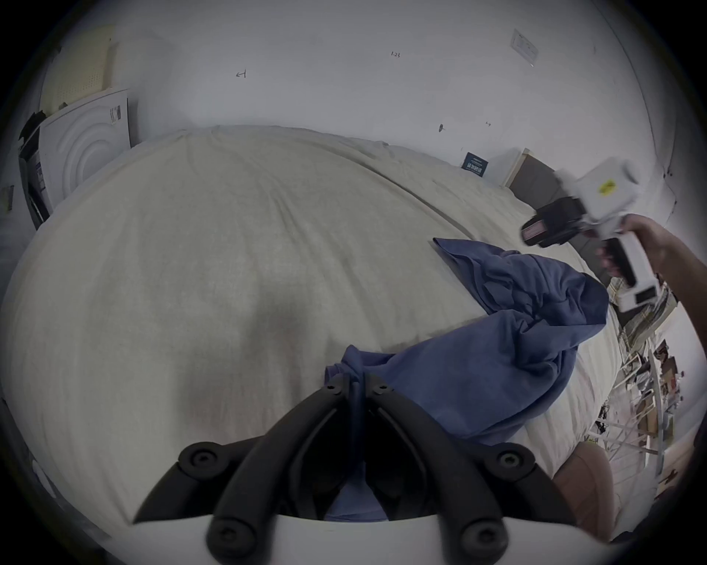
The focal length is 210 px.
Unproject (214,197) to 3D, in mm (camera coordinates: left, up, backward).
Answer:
(201, 123, -242)

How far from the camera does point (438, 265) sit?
0.262 meters

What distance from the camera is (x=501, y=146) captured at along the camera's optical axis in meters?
0.879

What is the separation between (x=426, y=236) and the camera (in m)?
0.298

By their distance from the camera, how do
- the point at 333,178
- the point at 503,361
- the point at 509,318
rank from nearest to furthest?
the point at 503,361
the point at 509,318
the point at 333,178

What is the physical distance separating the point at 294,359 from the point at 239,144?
555mm

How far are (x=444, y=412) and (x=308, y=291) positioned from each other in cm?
15.3

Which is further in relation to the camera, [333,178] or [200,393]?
[333,178]

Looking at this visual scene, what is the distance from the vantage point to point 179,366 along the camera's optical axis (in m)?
0.112

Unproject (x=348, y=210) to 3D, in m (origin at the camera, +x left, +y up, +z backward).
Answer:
(0.007, 0.104, -0.288)

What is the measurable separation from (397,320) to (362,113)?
0.987 metres

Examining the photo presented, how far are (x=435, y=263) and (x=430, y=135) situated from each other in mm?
978

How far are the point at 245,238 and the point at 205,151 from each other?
1.298ft

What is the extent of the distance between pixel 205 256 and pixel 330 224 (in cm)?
15.2

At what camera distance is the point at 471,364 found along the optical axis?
16.2cm

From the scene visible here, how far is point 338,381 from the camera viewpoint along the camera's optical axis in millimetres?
99

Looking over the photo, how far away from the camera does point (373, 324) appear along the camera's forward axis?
0.182 meters

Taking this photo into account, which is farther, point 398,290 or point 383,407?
point 398,290

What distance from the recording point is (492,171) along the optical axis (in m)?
1.010

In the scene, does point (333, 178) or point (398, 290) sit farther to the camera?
point (333, 178)

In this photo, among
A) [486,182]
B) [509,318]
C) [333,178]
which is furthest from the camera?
[486,182]

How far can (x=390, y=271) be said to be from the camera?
230 mm

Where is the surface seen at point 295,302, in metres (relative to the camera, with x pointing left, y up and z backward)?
(0.050, -0.017, -0.176)
